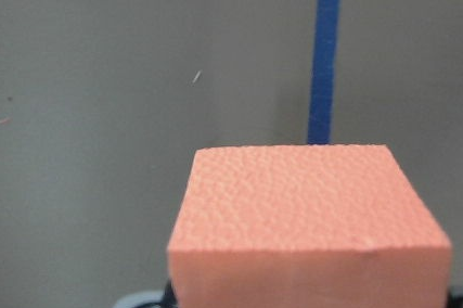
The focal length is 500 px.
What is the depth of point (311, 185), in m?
0.130
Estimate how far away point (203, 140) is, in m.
0.222
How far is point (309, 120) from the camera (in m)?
0.220
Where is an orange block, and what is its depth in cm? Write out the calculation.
Pixel: (300, 241)
Edge pixels: (170, 241), (449, 241)
Apparent size = 449 - 170 = 279 px
Physical size: about 5.9 cm
Distance = focal length * physical size / apparent size = 500 * 5.9 / 279 = 10.6 cm
